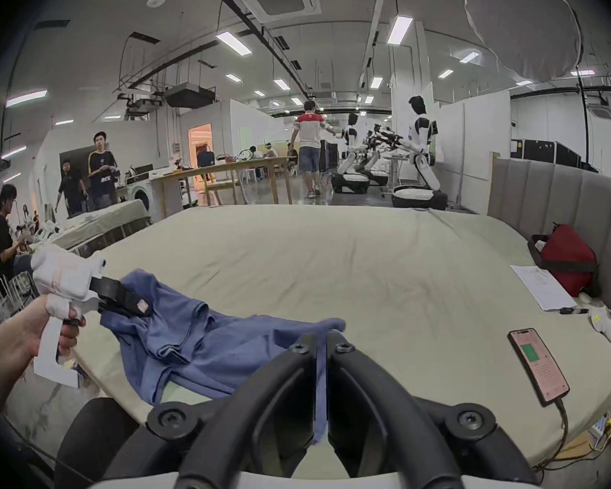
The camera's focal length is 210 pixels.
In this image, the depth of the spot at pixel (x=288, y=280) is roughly 47 cm.
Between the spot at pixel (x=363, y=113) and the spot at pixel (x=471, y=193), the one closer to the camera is the spot at pixel (x=471, y=193).
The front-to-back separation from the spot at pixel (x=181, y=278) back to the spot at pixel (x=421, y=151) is 145 cm.
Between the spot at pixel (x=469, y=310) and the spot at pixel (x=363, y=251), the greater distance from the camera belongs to the spot at pixel (x=363, y=251).
